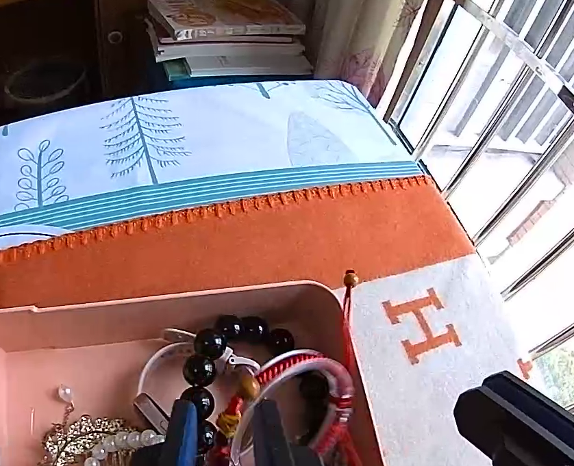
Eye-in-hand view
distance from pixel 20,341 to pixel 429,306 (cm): 24.8
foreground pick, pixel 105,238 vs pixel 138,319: pixel 138,319
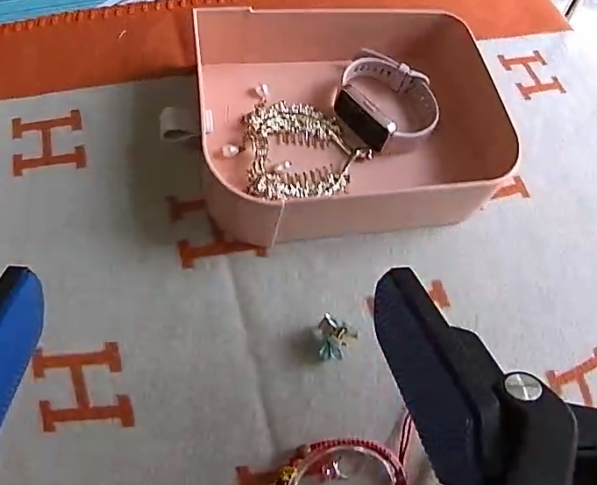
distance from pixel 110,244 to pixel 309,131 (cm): 13.2
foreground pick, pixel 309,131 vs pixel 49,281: pixel 49,281
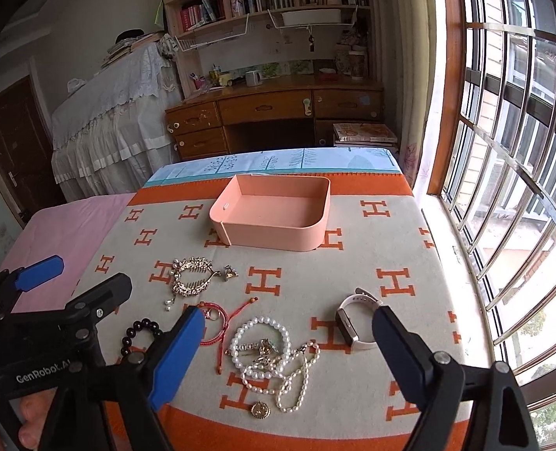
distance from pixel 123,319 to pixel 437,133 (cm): 95.1
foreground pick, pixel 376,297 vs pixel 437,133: pixel 376,297
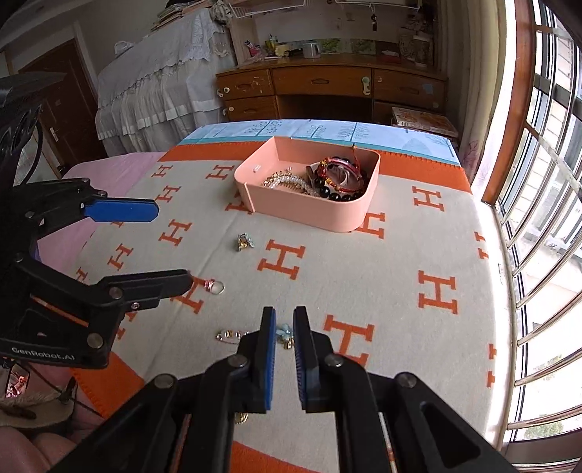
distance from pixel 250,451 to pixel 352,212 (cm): 25.5
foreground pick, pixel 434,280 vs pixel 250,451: pixel 250,451
